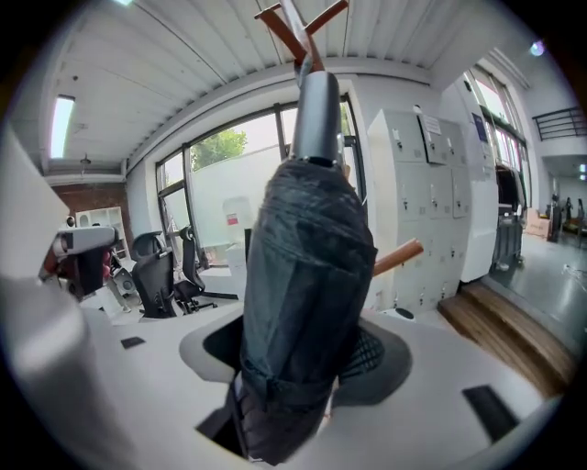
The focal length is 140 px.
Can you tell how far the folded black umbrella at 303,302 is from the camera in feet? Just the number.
0.2

